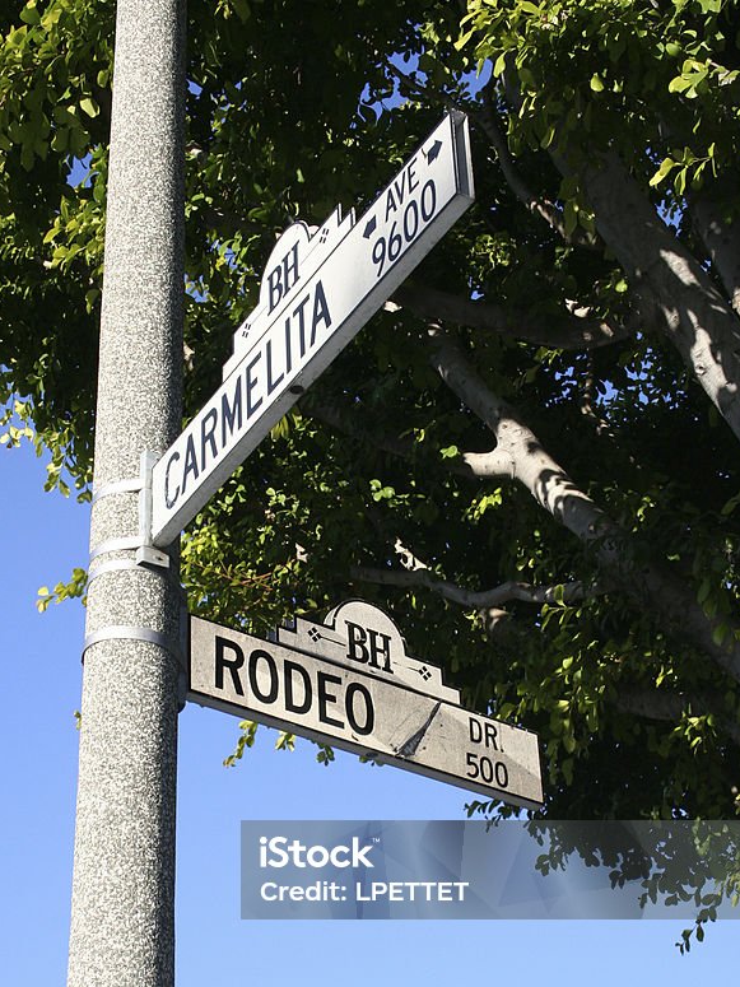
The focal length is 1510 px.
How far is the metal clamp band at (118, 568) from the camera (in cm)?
371.3
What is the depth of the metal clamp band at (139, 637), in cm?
360.5
